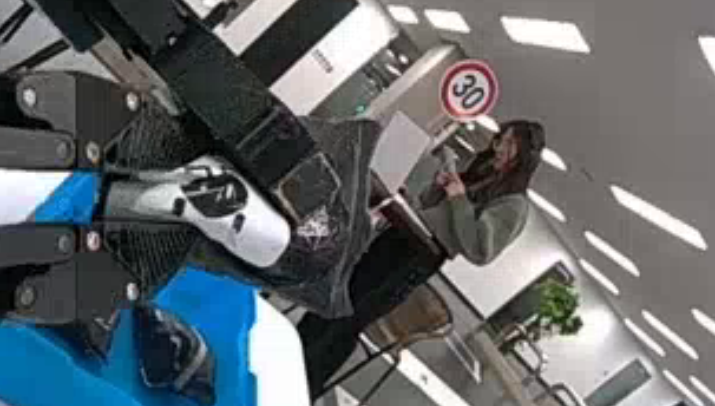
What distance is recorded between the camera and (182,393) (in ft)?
1.504

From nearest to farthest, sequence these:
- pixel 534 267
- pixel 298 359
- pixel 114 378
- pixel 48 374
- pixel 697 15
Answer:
pixel 48 374
pixel 114 378
pixel 298 359
pixel 697 15
pixel 534 267

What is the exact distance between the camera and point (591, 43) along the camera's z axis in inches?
150.06

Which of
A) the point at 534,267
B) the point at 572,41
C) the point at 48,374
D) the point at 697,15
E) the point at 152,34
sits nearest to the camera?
the point at 152,34

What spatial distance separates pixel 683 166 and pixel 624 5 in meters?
1.554

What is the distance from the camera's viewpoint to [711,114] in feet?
10.574

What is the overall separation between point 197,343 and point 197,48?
35.0 centimetres

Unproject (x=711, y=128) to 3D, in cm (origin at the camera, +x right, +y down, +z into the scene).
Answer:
(230.9, -48.6, 332.1)

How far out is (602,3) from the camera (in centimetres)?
330.0

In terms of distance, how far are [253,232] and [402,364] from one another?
13.432 ft

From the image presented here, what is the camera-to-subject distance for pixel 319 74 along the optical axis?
8.178 metres

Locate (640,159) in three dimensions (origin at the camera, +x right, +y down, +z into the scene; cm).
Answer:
(254.6, -39.4, 459.2)

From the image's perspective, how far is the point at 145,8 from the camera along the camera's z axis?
17.7cm

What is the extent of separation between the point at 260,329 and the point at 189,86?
0.634m

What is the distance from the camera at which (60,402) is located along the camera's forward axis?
1.136 ft

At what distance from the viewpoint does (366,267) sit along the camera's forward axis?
2116 millimetres

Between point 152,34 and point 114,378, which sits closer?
point 152,34

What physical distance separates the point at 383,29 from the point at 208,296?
25.596ft

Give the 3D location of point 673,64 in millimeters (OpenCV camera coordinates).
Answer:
(1972, -863, 3168)

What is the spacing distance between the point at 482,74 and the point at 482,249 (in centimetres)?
193.2

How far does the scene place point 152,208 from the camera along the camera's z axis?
175 mm

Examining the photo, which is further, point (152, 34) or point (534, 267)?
point (534, 267)

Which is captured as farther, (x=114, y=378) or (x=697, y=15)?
(x=697, y=15)
